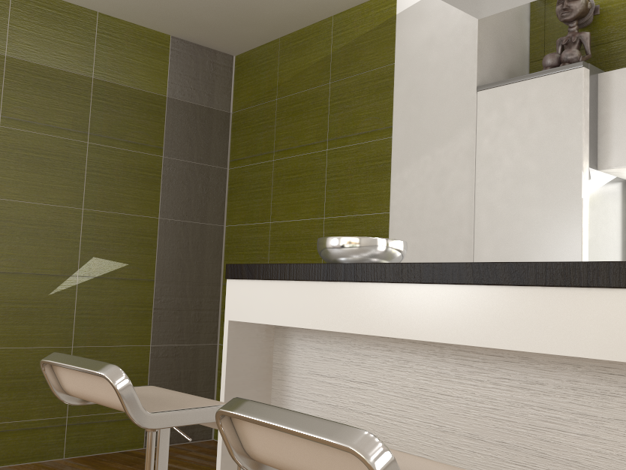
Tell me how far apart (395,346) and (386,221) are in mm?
1671

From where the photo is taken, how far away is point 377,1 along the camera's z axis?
12.5 ft

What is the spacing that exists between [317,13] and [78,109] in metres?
1.58

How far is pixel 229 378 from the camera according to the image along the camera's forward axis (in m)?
2.29

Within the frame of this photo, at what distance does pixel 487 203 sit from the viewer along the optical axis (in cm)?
315

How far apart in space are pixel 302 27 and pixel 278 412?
361cm

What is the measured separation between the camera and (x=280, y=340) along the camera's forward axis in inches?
94.5

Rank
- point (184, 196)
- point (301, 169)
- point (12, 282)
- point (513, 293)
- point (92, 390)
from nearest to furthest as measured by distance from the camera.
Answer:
point (513, 293) → point (92, 390) → point (12, 282) → point (301, 169) → point (184, 196)

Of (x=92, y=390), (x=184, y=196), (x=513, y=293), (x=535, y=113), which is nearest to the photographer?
(x=513, y=293)

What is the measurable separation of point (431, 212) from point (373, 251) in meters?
1.29

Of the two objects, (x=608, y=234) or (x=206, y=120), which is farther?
(x=206, y=120)

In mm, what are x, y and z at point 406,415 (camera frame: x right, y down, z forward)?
(272, 525, 1941)

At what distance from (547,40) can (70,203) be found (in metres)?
2.87

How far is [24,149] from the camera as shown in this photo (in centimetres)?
385

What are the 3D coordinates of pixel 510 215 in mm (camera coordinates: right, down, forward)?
(902, -91, 3050)

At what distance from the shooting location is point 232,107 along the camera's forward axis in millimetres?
4842

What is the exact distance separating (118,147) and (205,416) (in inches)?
114

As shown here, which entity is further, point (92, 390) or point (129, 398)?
point (92, 390)

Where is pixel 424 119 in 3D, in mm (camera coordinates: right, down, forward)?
(581, -605, 3478)

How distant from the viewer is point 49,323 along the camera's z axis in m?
3.91

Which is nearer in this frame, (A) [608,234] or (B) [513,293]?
(B) [513,293]

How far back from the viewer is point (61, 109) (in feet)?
13.1

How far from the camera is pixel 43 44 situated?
394 centimetres
